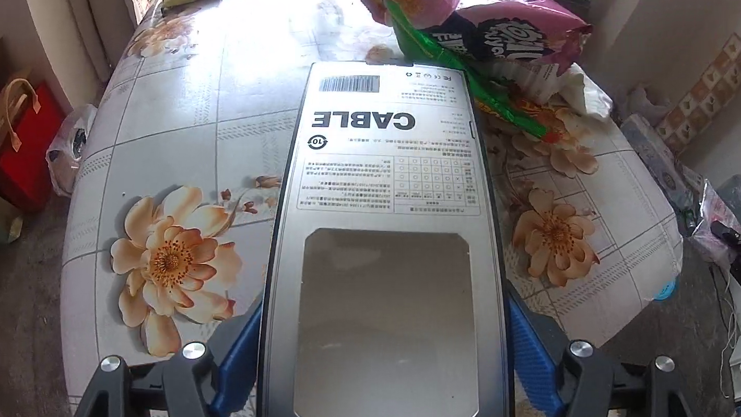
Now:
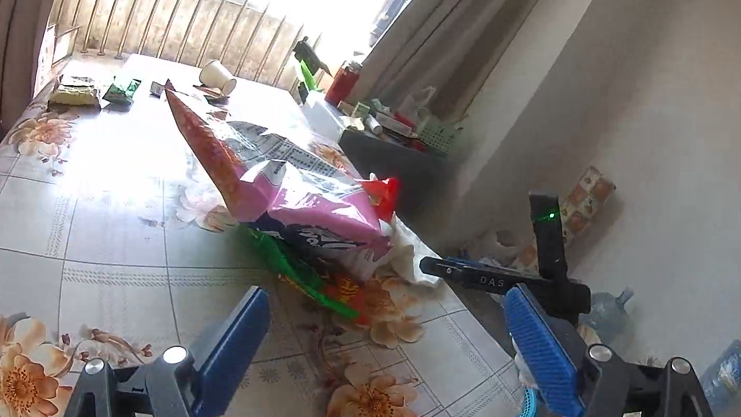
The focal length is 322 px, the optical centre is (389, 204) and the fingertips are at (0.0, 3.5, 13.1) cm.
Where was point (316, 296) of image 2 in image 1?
[502, 112]
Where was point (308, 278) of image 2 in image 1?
[494, 93]
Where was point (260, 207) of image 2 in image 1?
[443, 12]
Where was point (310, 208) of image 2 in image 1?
[504, 2]
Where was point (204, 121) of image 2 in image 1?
out of view
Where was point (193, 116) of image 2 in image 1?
out of view
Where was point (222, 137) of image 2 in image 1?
out of view
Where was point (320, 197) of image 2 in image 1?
out of view
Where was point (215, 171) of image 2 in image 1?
out of view
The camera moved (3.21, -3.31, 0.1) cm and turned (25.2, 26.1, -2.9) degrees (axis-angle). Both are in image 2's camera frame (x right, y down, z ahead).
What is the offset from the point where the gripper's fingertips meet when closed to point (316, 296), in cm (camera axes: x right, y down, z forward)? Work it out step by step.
In image 1: (502, 112)
Lens distortion: too large to triangulate
Depth by eye ≈ 23.5 cm
Right of the camera ≈ -5.6 cm
Down from the camera ≈ 7.1 cm
Offset = (right, down, depth) - fingertips = (-5.6, 7.1, 23.5) - (0.0, 3.5, 13.1) = (-5.6, 3.6, 10.4) cm
Is that point where the fingertips would close? no
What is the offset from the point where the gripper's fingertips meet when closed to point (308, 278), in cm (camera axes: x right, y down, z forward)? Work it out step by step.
In image 1: (494, 93)
Lens distortion: too large to triangulate
Depth by eye ≈ 24.0 cm
Right of the camera ≈ -6.3 cm
Down from the camera ≈ 5.8 cm
Offset = (right, down, depth) - fingertips = (-6.3, 5.8, 24.0) - (0.0, 3.5, 13.1) = (-6.3, 2.3, 10.9) cm
Is that point where the fingertips would close? no
